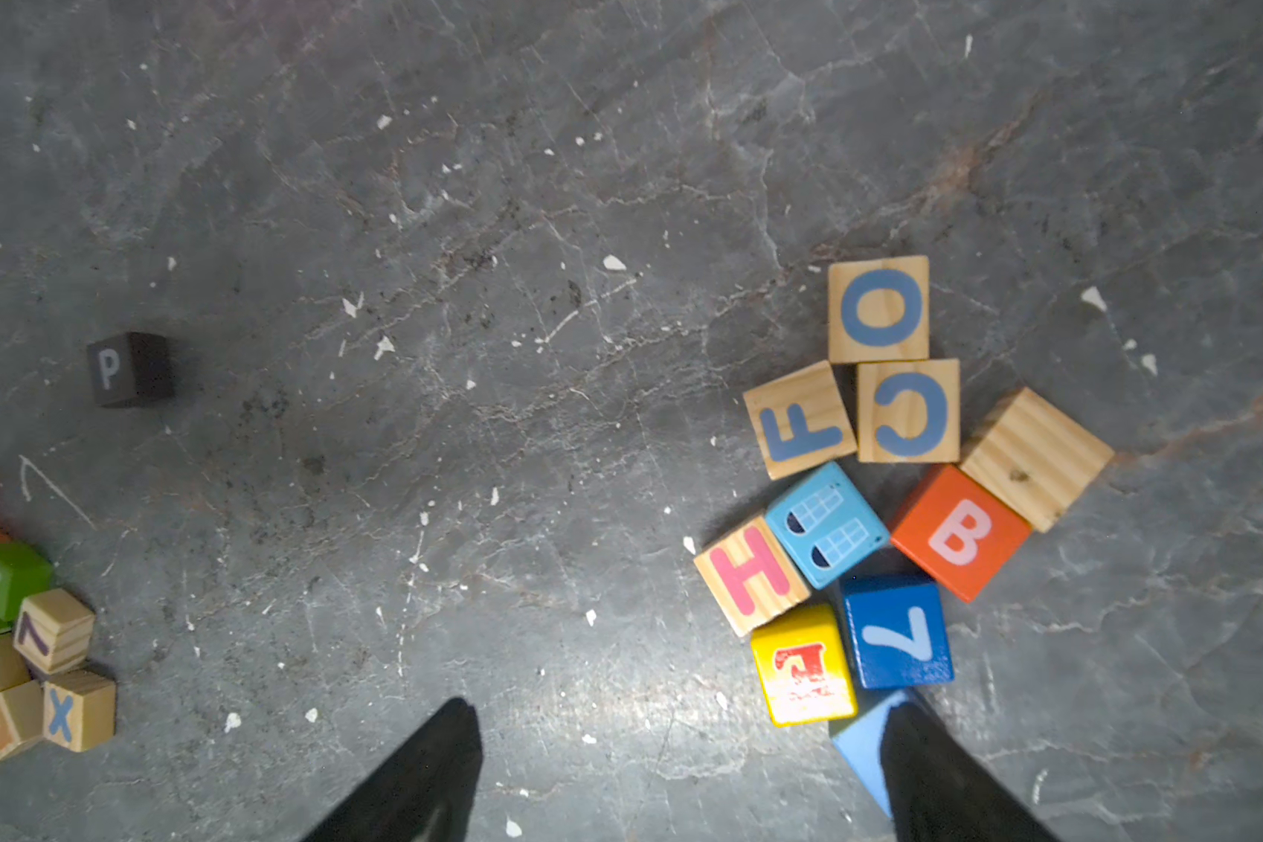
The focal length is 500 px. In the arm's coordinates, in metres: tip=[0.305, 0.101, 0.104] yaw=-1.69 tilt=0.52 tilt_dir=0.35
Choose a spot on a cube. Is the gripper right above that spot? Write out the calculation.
Cube: pixel (800, 657)
Spot straight below the gripper: (748, 593)
Offset right in the image ≈ 0.018 m
Offset up in the image ≈ -0.017 m
Image right, in the arm's axes = (cos(yaw), sin(yaw)) = (cos(-1.69), sin(-1.69)) = (-0.119, -0.993)
Image up, in the arm's axes = (-sin(yaw), cos(yaw)) = (0.993, -0.119)
Move = offset right * image right + offset up * image up = 0.018 * (-0.119, -0.993) + (-0.017) * (0.993, -0.119) = (-0.019, -0.016) m
Target = tip + move = (0.305, 0.101) + (-0.019, -0.016) = (0.286, 0.085) m
Length of the move = sqrt((-0.019)^2 + (-0.016)^2) = 0.025 m
Lined up (within 0.02 m)? 0.025 >= 0.02, so no
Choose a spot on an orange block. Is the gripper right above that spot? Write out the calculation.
Orange block: pixel (954, 527)
Spot straight below the gripper: (748, 593)
Offset right in the image ≈ 0.065 m
Offset up in the image ≈ 0.025 m
Image right, in the arm's axes = (cos(yaw), sin(yaw)) = (cos(-1.69), sin(-1.69)) = (-0.119, -0.993)
Image up, in the arm's axes = (-sin(yaw), cos(yaw)) = (0.993, -0.119)
Move = offset right * image right + offset up * image up = 0.065 * (-0.119, -0.993) + 0.025 * (0.993, -0.119) = (0.017, -0.068) m
Target = tip + move = (0.305, 0.101) + (0.017, -0.068) = (0.322, 0.033) m
Length of the move = sqrt(0.017^2 + (-0.068)^2) = 0.070 m
Lined up (within 0.02 m)? 0.070 >= 0.02, so no
